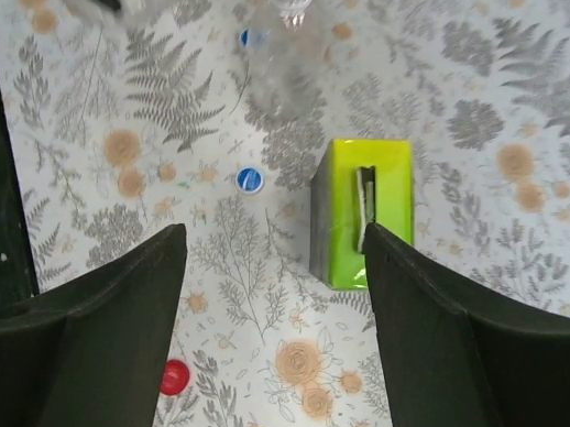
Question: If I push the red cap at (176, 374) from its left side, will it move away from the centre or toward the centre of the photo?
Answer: toward the centre

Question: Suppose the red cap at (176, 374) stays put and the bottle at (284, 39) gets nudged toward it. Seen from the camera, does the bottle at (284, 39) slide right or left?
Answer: left

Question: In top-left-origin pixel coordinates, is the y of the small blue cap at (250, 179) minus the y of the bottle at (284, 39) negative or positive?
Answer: positive

